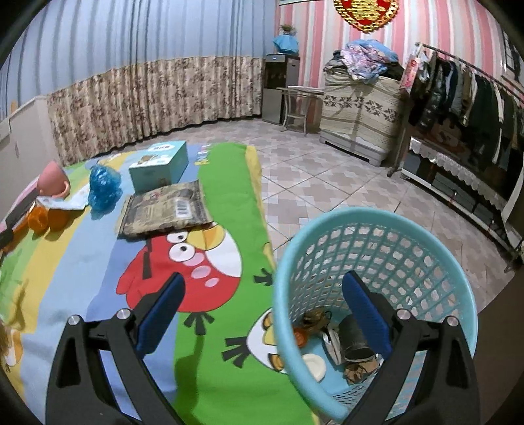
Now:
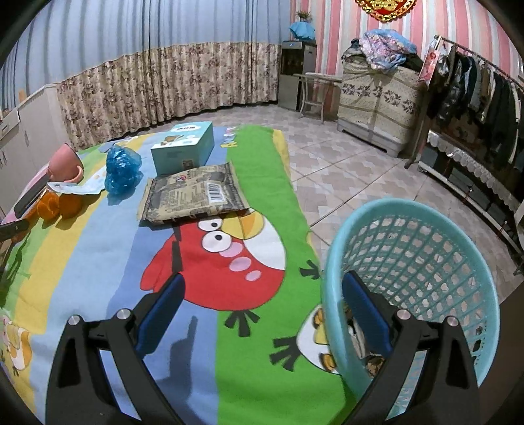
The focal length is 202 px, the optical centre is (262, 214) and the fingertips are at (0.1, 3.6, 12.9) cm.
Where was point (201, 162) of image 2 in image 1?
[174, 180]
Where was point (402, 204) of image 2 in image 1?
[363, 212]
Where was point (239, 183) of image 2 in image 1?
[205, 199]
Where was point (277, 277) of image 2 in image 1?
[233, 283]
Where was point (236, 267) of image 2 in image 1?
[197, 275]
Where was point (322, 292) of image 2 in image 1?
[273, 297]
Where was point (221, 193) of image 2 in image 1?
[187, 209]
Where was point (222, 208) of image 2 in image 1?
[188, 222]
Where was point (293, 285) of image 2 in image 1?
[247, 291]
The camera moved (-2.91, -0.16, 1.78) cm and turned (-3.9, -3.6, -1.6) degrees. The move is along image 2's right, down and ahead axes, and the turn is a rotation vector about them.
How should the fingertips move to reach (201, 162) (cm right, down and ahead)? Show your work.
Same point in image 1: (174, 180)
Lens distortion: too large to triangulate
Estimated depth: about 27.0 cm
Right of the camera: about -8.6 cm
Down from the camera: about -7.3 cm
Offset = (right, down, depth) - fingertips = (-8.6, -7.3, 27.0) - (0.1, 3.6, 12.9) = (-8.7, -10.9, 14.1) cm
Between the fingers? no
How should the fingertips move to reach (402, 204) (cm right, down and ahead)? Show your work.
Same point in image 1: (363, 212)
Lens distortion: too large to triangulate
Estimated depth: about 20.6 cm
Right of the camera: about 17.2 cm
Down from the camera: about -1.2 cm
Offset = (right, down, depth) - fingertips = (17.2, -1.2, 20.6) - (0.1, 3.6, 12.9) = (17.1, -4.8, 7.7) cm
Between the fingers? no
